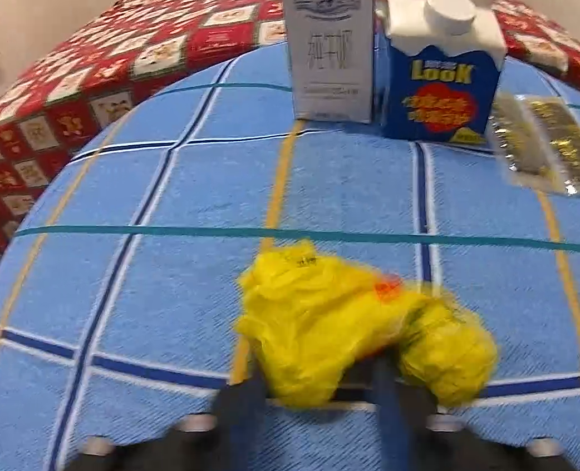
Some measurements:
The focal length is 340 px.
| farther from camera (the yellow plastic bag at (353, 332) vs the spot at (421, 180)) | the spot at (421, 180) |
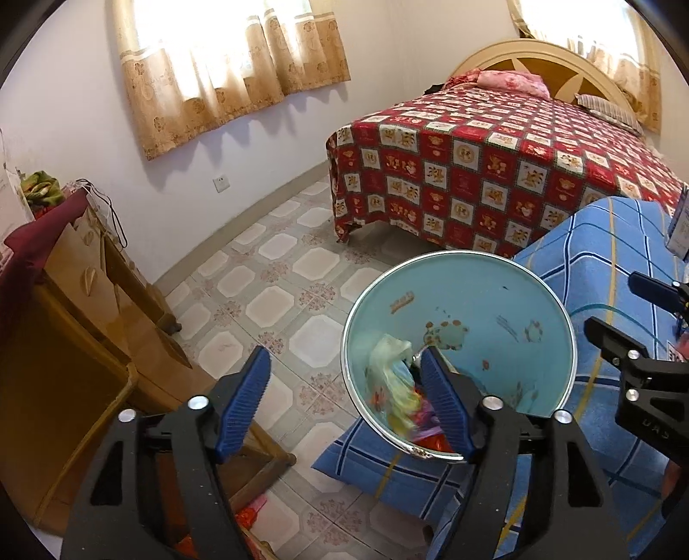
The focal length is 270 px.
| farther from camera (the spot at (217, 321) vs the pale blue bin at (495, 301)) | the spot at (217, 321) |
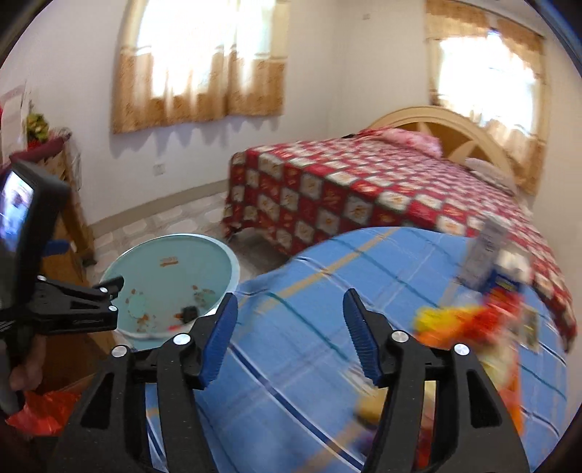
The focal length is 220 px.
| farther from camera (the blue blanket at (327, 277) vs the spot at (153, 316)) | the spot at (153, 316) |
